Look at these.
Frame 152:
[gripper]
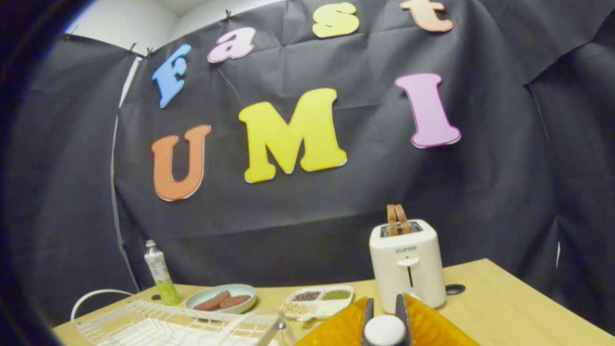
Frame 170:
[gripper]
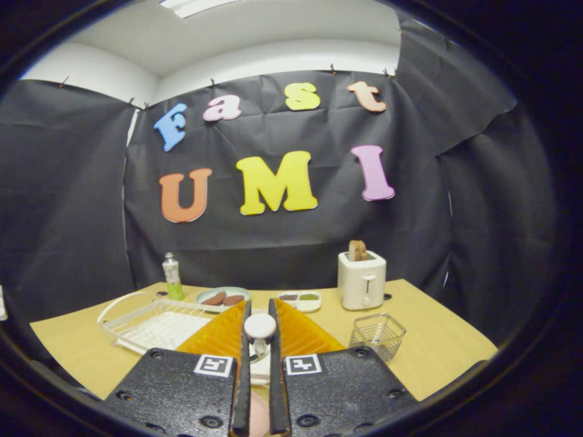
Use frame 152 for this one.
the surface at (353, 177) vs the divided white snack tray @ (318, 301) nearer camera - the divided white snack tray @ (318, 301)
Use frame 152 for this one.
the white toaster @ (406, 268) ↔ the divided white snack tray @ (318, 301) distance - 248 mm
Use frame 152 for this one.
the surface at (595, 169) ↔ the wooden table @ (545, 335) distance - 542 mm
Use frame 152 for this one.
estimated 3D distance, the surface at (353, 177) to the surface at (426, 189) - 221 mm
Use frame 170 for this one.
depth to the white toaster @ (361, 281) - 490 mm
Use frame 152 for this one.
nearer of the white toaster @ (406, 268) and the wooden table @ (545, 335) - the wooden table
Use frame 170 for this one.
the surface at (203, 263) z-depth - 875 mm
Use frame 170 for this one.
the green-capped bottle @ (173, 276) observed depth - 609 mm
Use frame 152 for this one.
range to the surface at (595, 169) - 321 mm
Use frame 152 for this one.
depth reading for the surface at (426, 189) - 674 mm
